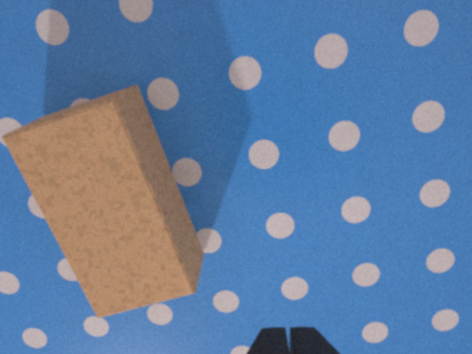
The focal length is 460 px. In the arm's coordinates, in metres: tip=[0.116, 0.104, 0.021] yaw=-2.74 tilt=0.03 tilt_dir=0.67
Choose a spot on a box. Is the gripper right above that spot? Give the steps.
Box: pixel (111, 201)
Spot straight below the gripper: (275, 232)
Gap right in the image ≈ -0.047 m
Gap up in the image ≈ 0.023 m
Image right, in the arm's axes = (cos(yaw), sin(yaw)) = (cos(-2.74), sin(-2.74)) = (-0.920, -0.391)
Image up, in the arm's axes = (-sin(yaw), cos(yaw)) = (0.391, -0.920)
Move = gap right × image right + gap up × image up = -0.047 × (-0.920, -0.391) + 0.023 × (0.391, -0.920) = (0.052, -0.003) m
New position = tip + move = (0.116, 0.104) + (0.052, -0.003) = (0.168, 0.101) m
Length of the move = √(0.052² + (-0.003)²) = 0.052 m
Lined up (within 0.02 m)? 0.052 ≥ 0.02, so no
